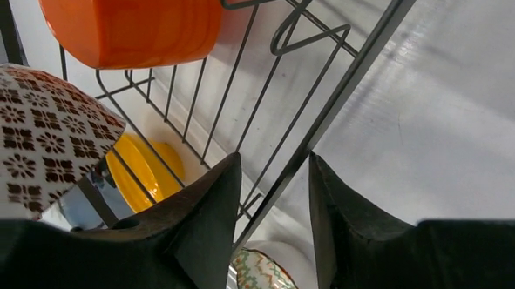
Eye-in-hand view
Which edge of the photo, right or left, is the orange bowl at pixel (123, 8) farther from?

right

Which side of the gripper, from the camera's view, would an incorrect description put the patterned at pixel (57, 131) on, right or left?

right

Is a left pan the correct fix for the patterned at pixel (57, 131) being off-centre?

yes

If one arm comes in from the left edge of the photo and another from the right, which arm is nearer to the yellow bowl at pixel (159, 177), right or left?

left

